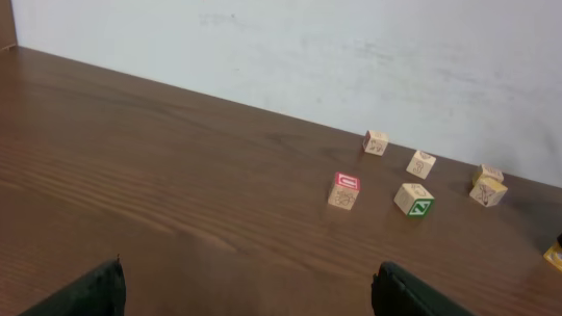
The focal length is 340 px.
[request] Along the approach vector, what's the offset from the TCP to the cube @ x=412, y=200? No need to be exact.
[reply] approx. 0.28 metres
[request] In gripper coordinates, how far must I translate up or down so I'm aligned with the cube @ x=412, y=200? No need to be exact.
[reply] down 0.16 metres
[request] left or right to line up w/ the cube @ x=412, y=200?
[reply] right
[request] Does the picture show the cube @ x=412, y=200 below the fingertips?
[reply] no
